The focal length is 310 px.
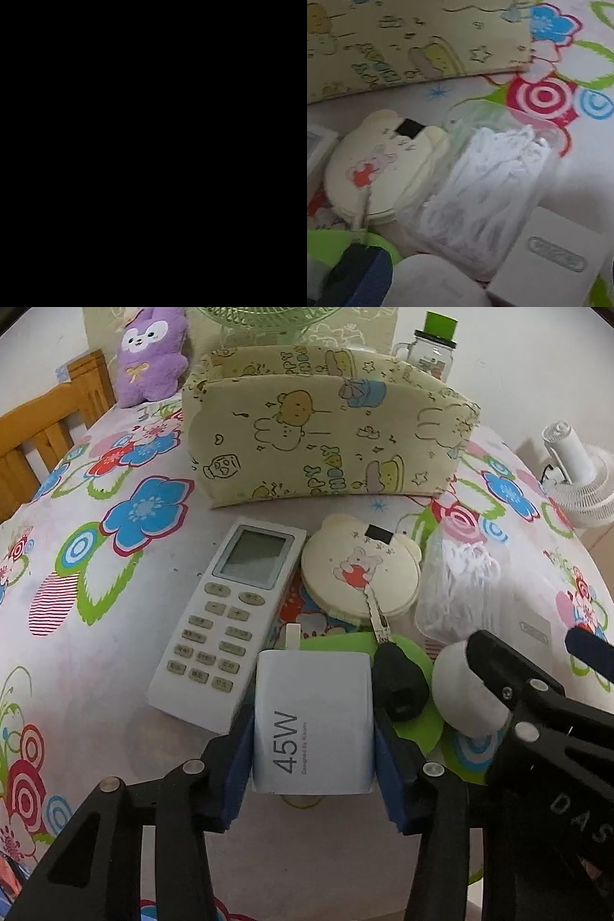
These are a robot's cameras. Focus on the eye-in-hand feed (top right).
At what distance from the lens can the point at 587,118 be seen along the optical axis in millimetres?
190

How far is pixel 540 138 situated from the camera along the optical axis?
0.551 feet

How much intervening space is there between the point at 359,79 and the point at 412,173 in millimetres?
95

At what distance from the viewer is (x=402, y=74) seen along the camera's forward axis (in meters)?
0.224

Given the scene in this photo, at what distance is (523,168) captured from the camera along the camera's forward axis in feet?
0.523

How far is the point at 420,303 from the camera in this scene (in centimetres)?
12.3

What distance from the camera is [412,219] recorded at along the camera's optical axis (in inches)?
6.33

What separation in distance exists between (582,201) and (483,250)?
62 millimetres

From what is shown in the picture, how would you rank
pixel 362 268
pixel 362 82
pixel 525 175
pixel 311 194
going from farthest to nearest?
pixel 362 82 → pixel 311 194 → pixel 525 175 → pixel 362 268

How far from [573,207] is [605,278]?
42mm

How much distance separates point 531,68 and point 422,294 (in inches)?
6.89

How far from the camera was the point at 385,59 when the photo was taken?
210mm

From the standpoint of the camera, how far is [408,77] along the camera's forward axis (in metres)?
0.225

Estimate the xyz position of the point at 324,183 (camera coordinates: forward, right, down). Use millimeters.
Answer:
(196, -91, 19)

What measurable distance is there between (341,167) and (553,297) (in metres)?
0.145

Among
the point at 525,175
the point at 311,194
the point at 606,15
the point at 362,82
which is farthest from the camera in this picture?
the point at 606,15

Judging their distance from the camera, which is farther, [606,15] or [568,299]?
[606,15]

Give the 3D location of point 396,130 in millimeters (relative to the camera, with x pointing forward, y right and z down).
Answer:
(200, -41, -15)

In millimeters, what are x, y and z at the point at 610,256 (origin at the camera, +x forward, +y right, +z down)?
(138, 75, 52)

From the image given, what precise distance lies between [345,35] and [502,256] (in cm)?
16.8

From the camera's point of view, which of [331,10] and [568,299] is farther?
[331,10]

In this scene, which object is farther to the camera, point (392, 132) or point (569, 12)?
point (569, 12)

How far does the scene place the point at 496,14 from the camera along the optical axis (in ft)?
0.599
